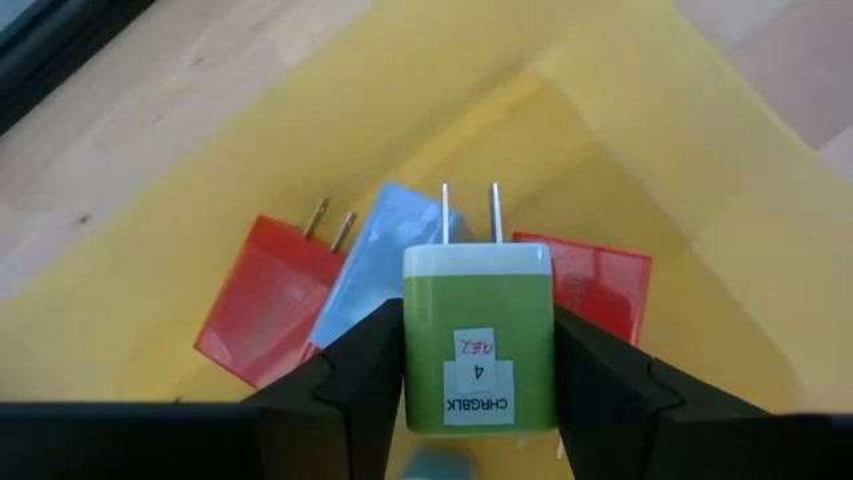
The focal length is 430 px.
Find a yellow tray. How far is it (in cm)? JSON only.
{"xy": [567, 99], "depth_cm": 17.3}
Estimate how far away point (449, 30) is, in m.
0.183
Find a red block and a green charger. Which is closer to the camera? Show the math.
Red block: pixel (253, 338), depth ≈ 15.3 cm
Green charger: pixel (477, 300), depth ≈ 8.7 cm
Comparison: 8.7 < 15.3
Closer to the camera: green charger
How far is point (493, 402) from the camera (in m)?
0.084
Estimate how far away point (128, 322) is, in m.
0.194
